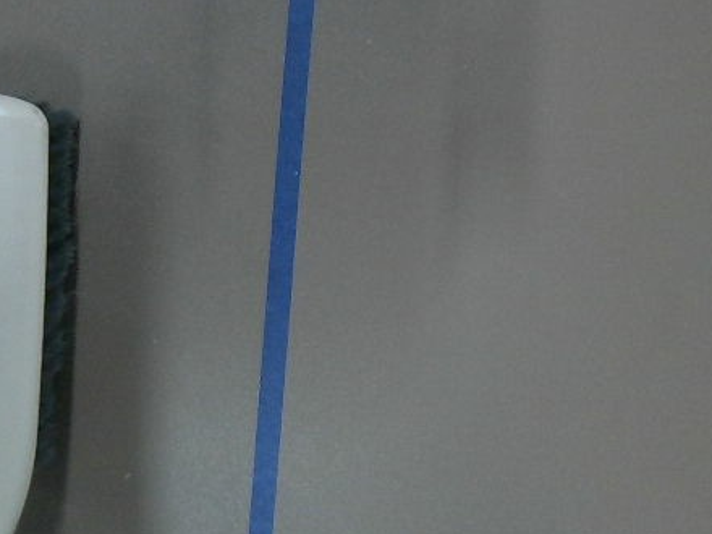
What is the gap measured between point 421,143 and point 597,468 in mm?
156

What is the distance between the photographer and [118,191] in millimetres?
289

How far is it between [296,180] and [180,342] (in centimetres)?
8.0

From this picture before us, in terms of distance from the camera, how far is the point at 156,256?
0.294 meters

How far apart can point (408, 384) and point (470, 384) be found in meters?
0.026

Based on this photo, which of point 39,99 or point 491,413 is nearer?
point 39,99

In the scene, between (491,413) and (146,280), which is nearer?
(146,280)

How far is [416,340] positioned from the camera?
12.25 inches

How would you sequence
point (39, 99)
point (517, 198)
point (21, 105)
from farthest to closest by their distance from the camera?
point (517, 198)
point (39, 99)
point (21, 105)

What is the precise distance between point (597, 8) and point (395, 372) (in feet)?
0.550

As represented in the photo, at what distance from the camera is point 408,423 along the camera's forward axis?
315mm

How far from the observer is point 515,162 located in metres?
0.308

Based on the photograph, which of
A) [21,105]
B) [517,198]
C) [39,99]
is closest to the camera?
[21,105]

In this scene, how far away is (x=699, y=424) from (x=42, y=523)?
27.7 centimetres

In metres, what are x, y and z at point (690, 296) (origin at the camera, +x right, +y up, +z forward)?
(0.138, -0.012, 0.323)

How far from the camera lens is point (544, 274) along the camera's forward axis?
1.031ft

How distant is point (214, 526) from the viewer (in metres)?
0.310

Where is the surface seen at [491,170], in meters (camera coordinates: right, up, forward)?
(0.054, 0.039, 0.307)

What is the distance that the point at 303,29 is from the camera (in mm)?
291

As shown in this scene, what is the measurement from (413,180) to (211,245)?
0.085 metres

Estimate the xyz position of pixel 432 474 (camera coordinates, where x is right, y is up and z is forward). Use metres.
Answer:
(0.032, -0.087, 0.319)

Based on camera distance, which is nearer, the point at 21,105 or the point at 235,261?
the point at 21,105

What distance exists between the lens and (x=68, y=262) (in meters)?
0.287
